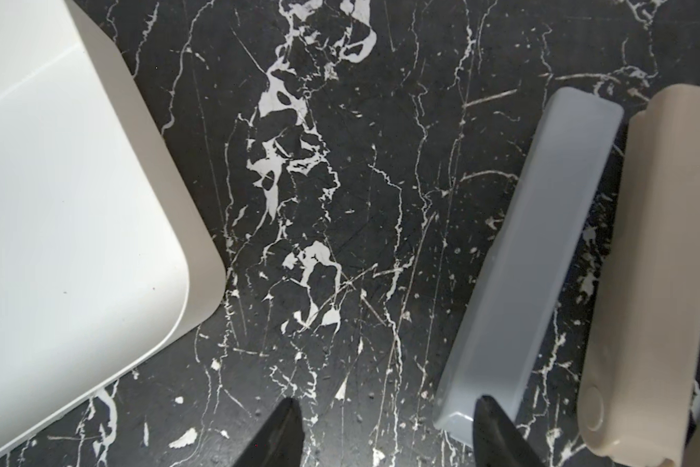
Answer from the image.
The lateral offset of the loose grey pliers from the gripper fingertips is 5.3 centimetres right.
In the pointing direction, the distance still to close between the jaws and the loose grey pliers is 5.2 centimetres.
